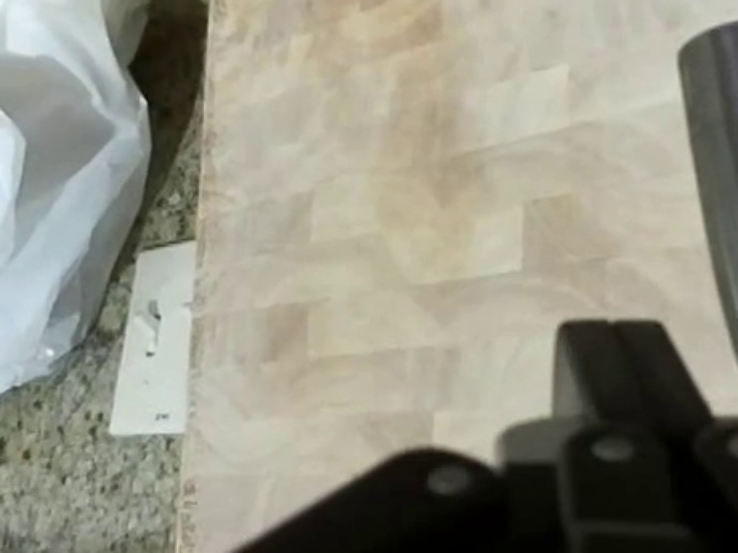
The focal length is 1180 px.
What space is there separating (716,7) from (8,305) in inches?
16.21

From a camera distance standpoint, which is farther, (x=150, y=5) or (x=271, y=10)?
(x=150, y=5)

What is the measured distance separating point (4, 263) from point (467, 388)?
299mm

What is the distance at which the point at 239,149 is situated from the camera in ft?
1.88

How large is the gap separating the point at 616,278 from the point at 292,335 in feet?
0.56

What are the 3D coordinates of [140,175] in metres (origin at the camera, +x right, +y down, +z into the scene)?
(-0.135, -0.060, 0.700)

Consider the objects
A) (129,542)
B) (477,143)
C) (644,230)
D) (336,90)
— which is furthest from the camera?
(129,542)

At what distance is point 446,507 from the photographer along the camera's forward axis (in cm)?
11.5

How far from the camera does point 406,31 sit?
1.638 feet

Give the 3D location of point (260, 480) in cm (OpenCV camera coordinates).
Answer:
(-4.8, 9.0, 52.1)

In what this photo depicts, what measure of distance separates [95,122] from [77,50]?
48 millimetres

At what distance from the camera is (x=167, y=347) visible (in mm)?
677

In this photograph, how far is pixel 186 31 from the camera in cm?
75.2

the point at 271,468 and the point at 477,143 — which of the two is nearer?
the point at 477,143

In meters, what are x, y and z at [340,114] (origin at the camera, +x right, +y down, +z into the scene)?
(-0.012, -0.072, 0.522)

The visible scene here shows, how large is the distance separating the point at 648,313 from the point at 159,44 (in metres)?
0.48

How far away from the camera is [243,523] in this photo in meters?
0.52

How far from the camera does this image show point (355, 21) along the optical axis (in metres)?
0.53

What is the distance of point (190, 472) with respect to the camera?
0.56m

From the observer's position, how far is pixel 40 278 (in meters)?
0.65

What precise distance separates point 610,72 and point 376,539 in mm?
334

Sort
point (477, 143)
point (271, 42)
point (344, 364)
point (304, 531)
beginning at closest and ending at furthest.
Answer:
point (304, 531) < point (477, 143) < point (344, 364) < point (271, 42)

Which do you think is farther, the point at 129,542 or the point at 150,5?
the point at 150,5
